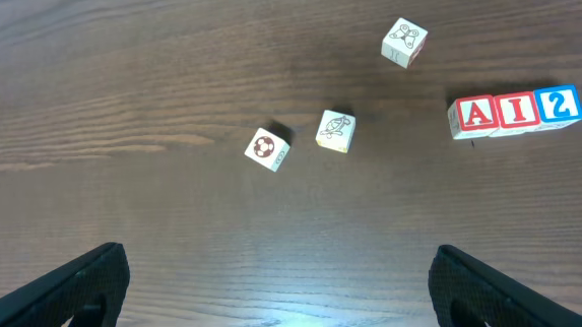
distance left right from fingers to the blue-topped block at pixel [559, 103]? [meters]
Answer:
0.230 meters right
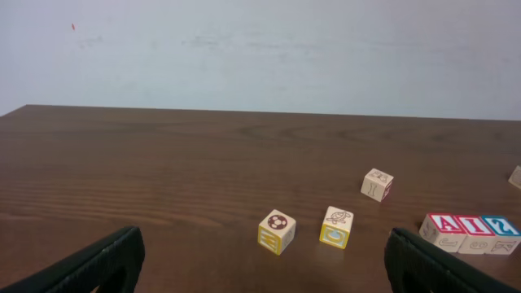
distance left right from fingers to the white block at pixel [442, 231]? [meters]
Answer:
0.194 meters right
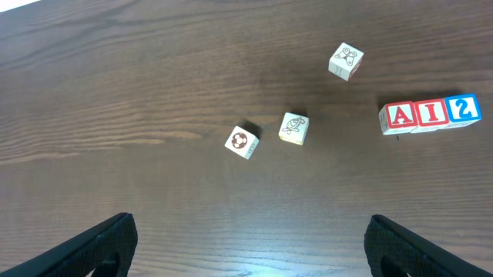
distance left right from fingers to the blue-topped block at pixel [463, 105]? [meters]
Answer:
0.230 meters right
